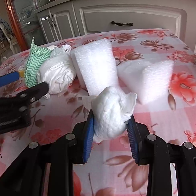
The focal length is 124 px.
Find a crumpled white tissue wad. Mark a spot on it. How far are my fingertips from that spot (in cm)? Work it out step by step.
Where the fingertips would meet: pixel (111, 117), depth ≈ 12.9 cm
Crumpled white tissue wad: pixel (112, 111), depth ≈ 10.5 cm
Ahead = object depth - fingertip depth = 10.5 - 12.9 = -2.4 cm
Right of the fingertips ≈ 0.1 cm
Down from the fingertips ≈ -1.2 cm
Straight-line distance = sqrt(ahead^2 + right^2 + down^2) = sqrt((-2.4)^2 + 0.1^2 + (-1.2)^2) = 2.7 cm
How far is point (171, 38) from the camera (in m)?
0.352
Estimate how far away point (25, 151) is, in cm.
5.6
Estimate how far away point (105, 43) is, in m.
0.163
